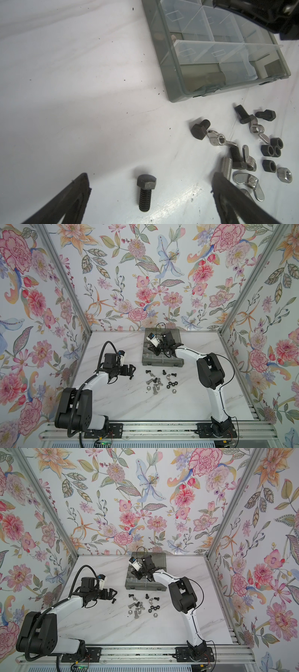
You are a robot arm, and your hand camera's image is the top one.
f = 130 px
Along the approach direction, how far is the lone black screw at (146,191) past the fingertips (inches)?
about 1.2 in
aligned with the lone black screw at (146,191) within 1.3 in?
no
